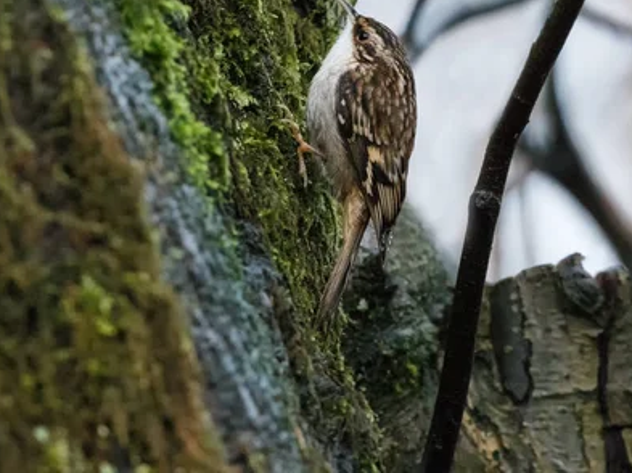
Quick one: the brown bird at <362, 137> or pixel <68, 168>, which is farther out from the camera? The brown bird at <362, 137>.
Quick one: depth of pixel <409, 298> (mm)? 545 millimetres.
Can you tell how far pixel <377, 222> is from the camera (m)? 0.577 metres.
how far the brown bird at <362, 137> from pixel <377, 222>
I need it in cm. 6.1 centimetres.
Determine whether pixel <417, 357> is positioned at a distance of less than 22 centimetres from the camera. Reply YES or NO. NO.
